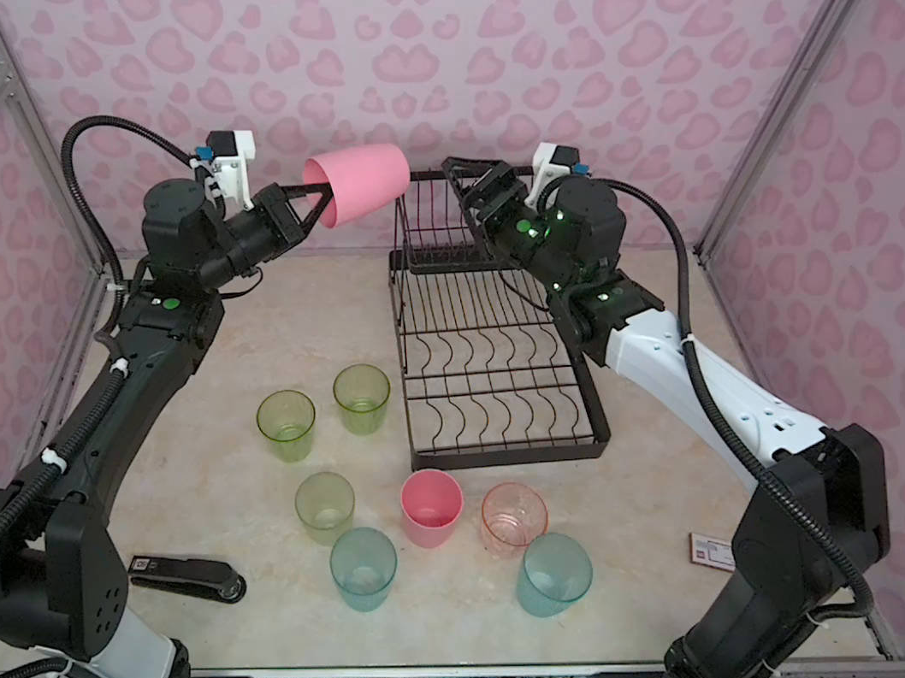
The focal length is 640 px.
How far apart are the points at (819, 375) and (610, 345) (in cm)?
60.2
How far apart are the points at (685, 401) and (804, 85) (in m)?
0.707
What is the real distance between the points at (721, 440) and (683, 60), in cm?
73.2
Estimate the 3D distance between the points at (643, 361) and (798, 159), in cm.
68.2
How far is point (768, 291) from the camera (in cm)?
110.4
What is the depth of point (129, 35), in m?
0.938
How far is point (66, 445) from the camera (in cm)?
47.8
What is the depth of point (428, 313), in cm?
110.0
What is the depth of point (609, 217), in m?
0.594
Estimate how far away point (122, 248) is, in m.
1.255
